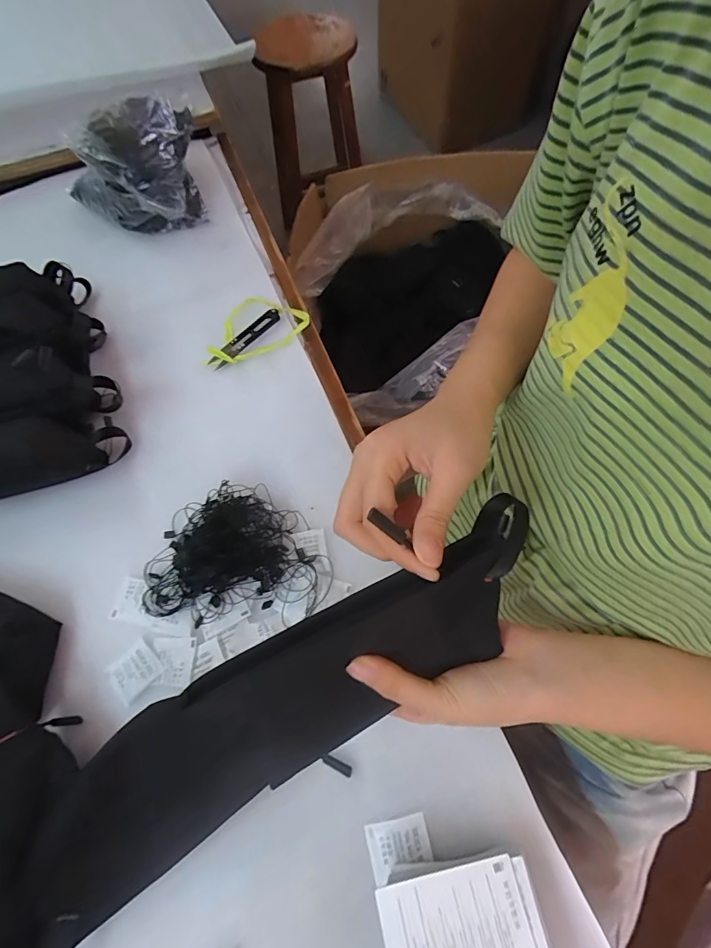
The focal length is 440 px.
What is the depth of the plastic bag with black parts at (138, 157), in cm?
57.3
